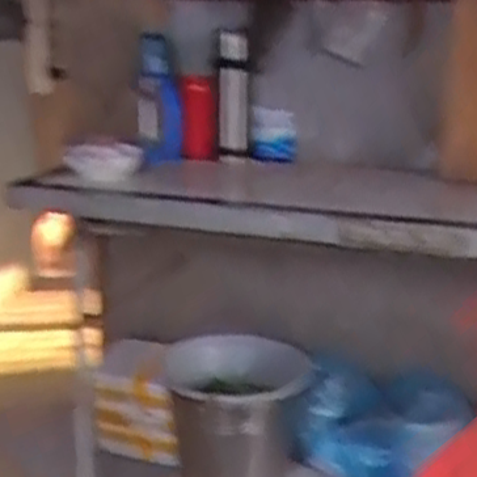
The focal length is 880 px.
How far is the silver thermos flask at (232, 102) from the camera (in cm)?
180.0
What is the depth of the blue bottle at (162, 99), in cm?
171.3
